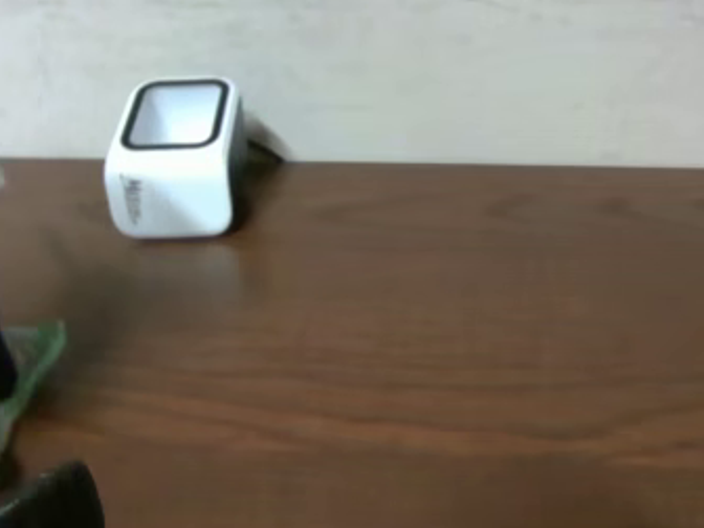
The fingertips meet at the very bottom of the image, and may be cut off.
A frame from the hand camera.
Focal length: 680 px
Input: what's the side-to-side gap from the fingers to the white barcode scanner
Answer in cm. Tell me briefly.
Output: 18.2 centimetres left, roughly.
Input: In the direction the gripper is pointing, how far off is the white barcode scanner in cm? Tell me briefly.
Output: 40.0 centimetres in the pointing direction.
